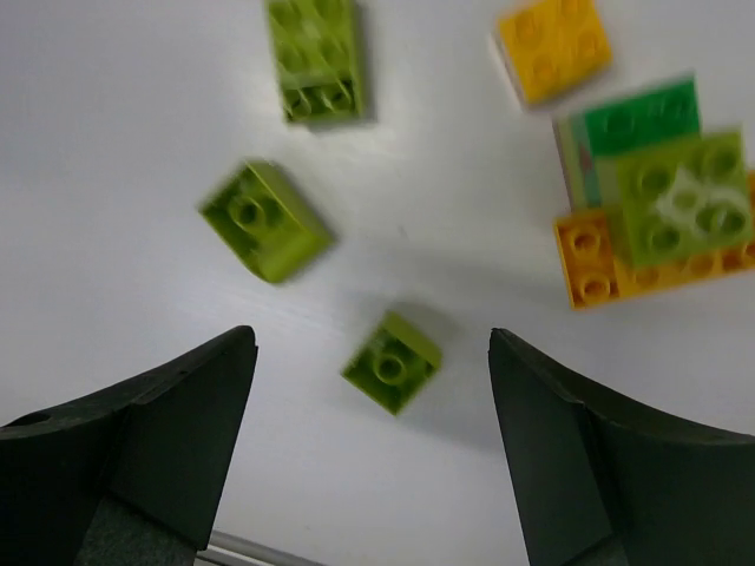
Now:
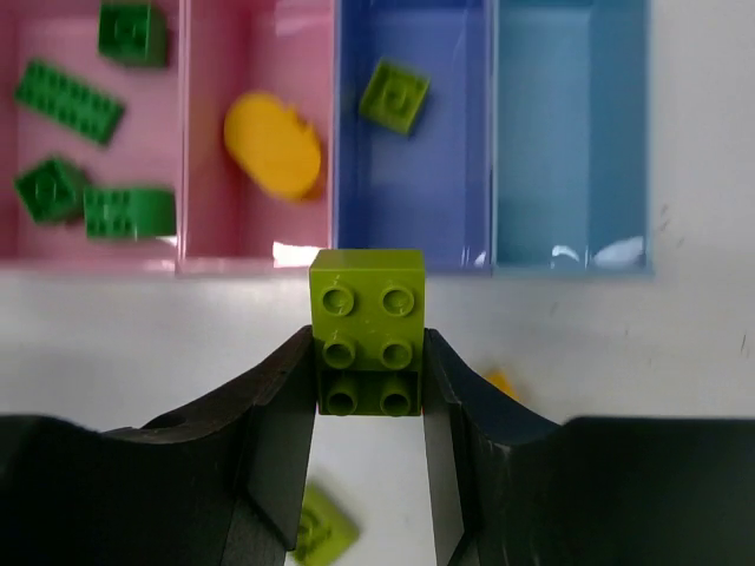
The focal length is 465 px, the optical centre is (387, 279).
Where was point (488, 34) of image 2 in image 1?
out of view
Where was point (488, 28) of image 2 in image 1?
out of view
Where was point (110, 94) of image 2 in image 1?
out of view
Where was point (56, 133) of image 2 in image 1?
out of view
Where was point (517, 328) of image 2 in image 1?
out of view
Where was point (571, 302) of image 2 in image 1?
out of view
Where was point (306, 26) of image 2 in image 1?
out of view
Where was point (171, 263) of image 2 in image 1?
out of view
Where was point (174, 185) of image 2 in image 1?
out of view
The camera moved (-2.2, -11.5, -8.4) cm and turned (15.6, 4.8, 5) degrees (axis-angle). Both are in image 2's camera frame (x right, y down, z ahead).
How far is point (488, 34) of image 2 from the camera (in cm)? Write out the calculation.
Same point in image 1: out of view, so can't triangulate
Depth: about 21.6 cm
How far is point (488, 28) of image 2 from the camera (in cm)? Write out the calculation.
Same point in image 1: out of view, so can't triangulate
Depth: about 21.6 cm
